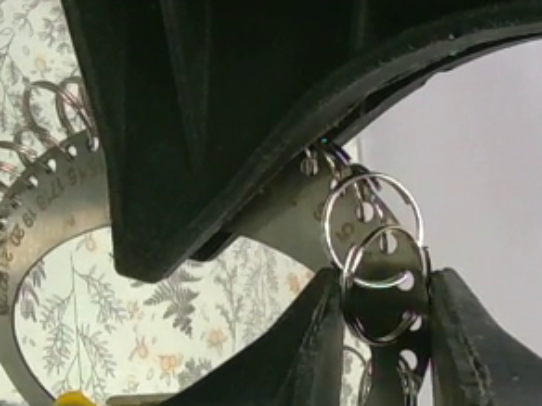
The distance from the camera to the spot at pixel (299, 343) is 10 centimetres.
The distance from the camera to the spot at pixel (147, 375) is 56 centimetres.
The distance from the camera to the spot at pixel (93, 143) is 18 centimetres.
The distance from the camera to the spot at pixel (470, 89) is 87 centimetres.
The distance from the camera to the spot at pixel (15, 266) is 20 centimetres.
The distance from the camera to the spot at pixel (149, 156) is 16 centimetres.
